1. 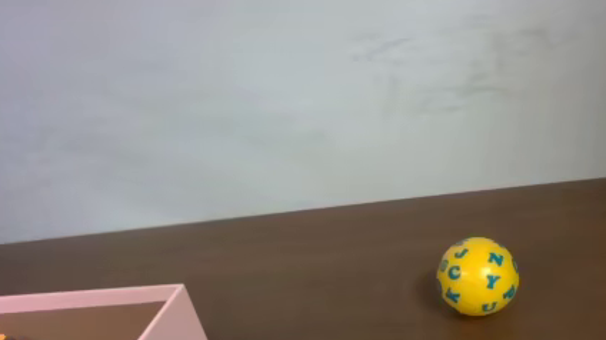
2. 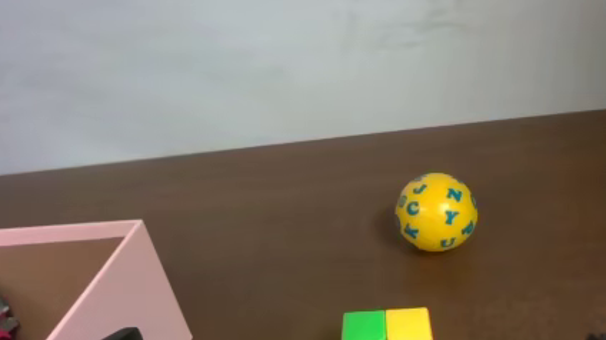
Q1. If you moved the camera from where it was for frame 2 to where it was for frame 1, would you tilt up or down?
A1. up

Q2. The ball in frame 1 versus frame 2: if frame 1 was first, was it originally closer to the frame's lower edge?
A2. yes

